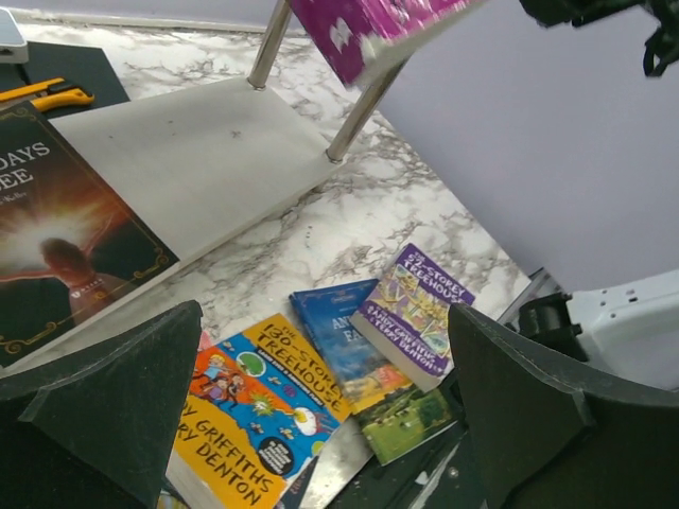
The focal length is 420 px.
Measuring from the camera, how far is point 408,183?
782mm

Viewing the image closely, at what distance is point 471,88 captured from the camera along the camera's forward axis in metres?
0.780

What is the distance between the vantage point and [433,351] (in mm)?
520

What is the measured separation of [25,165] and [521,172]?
29.38 inches

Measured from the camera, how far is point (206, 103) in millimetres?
530

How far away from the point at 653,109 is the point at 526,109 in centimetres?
18.5

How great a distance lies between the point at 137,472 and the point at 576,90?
2.603ft

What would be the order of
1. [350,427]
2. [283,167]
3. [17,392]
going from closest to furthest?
[17,392] < [350,427] < [283,167]

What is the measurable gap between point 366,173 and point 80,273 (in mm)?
503

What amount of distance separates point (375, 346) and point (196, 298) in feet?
0.702

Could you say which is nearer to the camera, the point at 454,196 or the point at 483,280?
the point at 483,280

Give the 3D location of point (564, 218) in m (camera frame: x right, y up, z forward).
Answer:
(0.407, 0.075, 0.758)

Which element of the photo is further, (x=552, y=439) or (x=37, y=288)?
(x=37, y=288)

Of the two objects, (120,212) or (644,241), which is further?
(644,241)

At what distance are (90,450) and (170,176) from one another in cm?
39.8

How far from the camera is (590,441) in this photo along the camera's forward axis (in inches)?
2.56

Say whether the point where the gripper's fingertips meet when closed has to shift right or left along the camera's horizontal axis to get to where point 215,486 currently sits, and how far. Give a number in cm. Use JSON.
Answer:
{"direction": "left", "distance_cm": 7.8}

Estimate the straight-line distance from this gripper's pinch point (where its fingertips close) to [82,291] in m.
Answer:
0.261

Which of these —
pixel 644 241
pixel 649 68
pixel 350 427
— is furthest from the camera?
pixel 644 241

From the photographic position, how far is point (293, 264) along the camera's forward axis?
1.763 feet

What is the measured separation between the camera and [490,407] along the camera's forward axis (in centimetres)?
10.8

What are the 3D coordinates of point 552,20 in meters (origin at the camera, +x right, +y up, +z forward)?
(0.112, 0.128, 0.221)

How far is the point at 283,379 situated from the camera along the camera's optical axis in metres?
0.387

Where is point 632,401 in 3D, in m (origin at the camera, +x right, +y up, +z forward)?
(0.043, -0.021, 0.061)

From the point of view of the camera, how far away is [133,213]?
0.373 metres

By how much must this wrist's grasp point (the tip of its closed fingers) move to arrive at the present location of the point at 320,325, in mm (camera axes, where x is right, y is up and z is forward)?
(-19, -56, 331)

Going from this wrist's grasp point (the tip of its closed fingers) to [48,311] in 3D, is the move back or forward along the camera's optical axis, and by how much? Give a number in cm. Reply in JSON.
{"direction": "forward", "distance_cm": 15.4}
